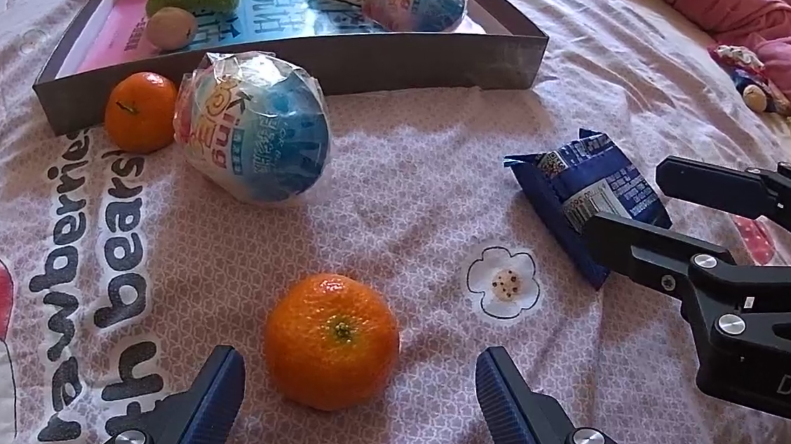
Would the tangerine near <329, 340> go between two walls 60 millimeters apart?
yep
How far away from the viewer does the tangerine near <329, 340> sit, in mm? A rough figure will do.
~116 millimeters
